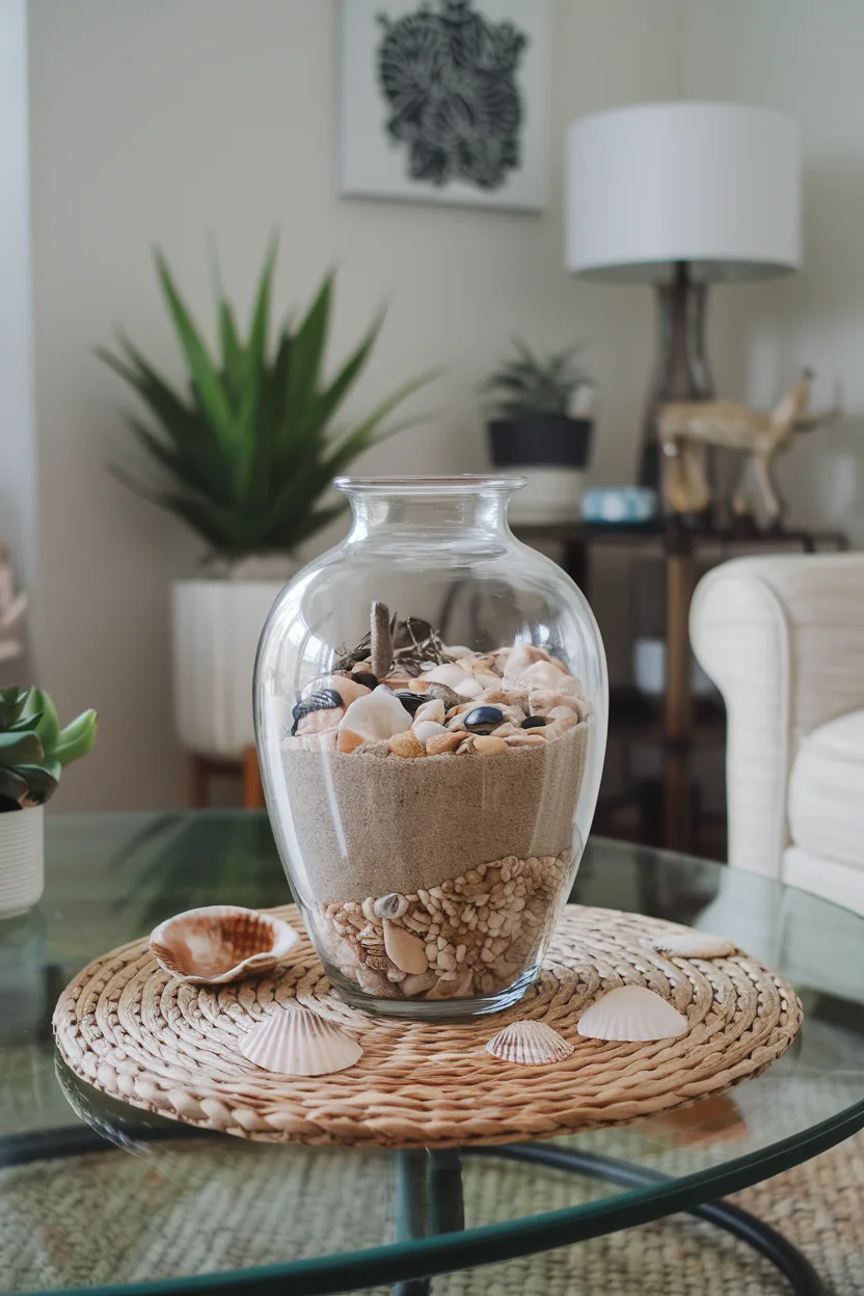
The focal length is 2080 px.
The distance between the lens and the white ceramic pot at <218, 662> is 222.4 cm.
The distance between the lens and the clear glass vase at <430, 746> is 114.6 cm.
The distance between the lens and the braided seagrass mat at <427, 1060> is 112.0 cm.
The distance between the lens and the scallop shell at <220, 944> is 125.3 cm.
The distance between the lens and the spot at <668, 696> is 231.3 cm.
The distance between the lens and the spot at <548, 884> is 119.0 cm.
